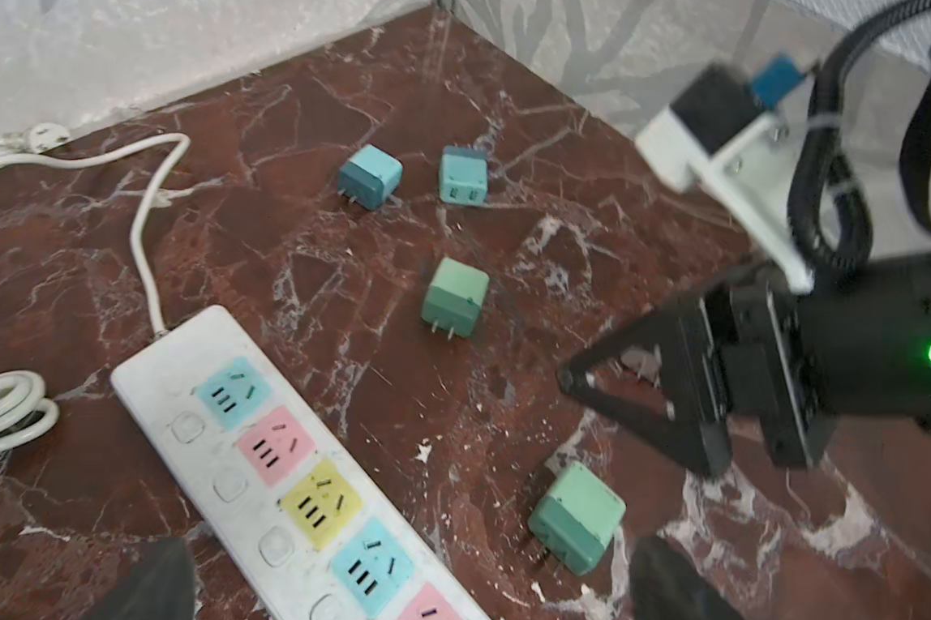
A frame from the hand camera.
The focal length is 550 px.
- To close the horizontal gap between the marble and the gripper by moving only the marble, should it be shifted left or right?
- Left
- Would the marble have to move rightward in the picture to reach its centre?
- No
